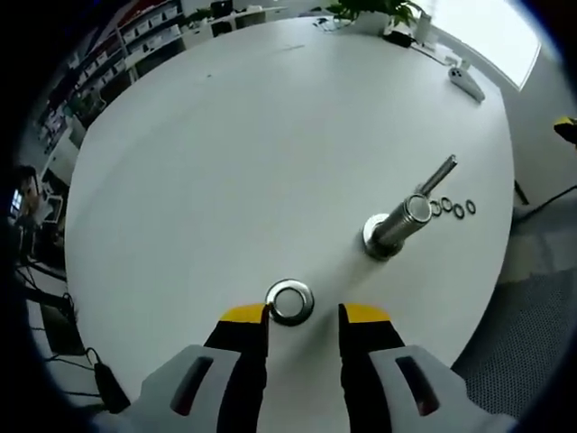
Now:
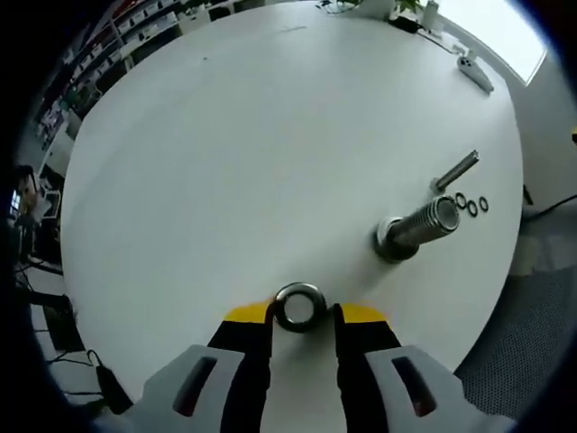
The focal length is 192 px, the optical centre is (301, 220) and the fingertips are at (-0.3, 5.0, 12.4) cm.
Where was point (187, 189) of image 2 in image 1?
[189, 197]
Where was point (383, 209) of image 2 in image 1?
[369, 213]
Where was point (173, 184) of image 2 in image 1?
[176, 192]
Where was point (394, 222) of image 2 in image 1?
[379, 223]
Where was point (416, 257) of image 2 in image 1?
[401, 254]
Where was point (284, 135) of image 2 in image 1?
[281, 148]
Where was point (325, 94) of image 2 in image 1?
[321, 109]
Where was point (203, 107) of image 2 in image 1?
[206, 121]
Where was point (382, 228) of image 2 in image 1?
[368, 229]
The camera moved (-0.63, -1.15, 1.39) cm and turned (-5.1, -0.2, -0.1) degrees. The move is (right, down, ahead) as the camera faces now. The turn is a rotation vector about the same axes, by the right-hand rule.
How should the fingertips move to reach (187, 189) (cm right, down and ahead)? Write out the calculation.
Same point in image 1: (189, 197)
Lens distortion: too large to triangulate
Depth by eye ≈ 15.3 cm
Right of the camera ≈ -10.5 cm
Down from the camera ≈ -2.8 cm
From the fingertips = (right, down, depth) - fingertips = (-10.5, -2.8, 15.3) - (-0.3, 5.0, 12.4) = (-10.2, -7.8, 2.9) cm
If I closed now, would that point be between the fingertips? no
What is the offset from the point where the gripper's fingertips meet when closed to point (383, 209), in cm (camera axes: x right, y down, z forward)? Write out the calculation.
Same point in image 1: (369, 213)
Lens distortion: too large to triangulate
Depth by eye ≈ 14.4 cm
Right of the camera ≈ 6.6 cm
Down from the camera ≈ -0.8 cm
From the fingertips = (right, down, depth) - fingertips = (6.6, -0.8, 14.4) - (-0.3, 5.0, 12.4) = (6.9, -5.8, 2.0) cm
If I closed now, would that point be between the fingertips? no
